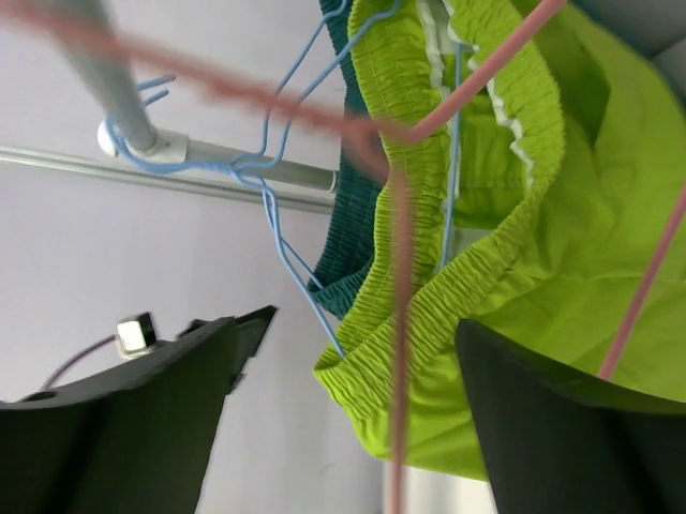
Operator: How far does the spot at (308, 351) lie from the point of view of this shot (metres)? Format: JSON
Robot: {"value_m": 0.942}
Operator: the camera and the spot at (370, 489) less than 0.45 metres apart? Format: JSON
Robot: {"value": false}
